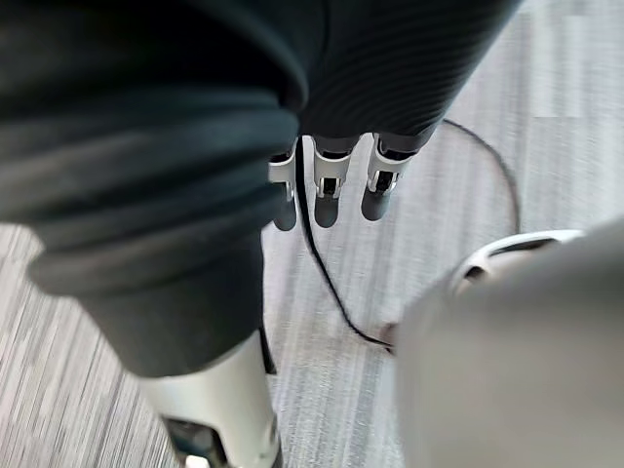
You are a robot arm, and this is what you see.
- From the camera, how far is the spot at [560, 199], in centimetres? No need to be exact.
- 45 centimetres
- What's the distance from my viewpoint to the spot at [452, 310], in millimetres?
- 161 millimetres
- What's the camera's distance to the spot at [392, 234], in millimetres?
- 524 millimetres
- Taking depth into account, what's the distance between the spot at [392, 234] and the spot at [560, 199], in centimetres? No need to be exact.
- 25 centimetres
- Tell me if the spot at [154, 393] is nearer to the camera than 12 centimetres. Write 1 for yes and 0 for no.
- 1
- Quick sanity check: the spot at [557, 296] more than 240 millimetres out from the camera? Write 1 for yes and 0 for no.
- 0
